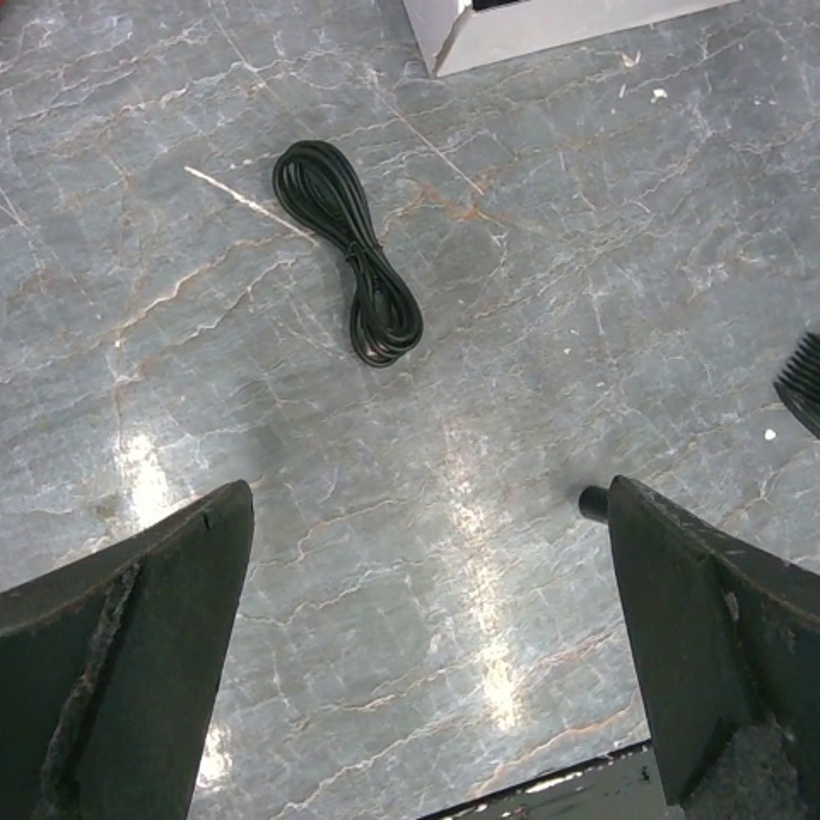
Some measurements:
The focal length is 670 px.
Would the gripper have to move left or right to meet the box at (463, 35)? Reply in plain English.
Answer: Hmm, right.
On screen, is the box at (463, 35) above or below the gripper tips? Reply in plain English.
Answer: The box at (463, 35) appears above the gripper tips in the photo.
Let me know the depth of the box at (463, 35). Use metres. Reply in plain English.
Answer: Roughly 0.300 metres.
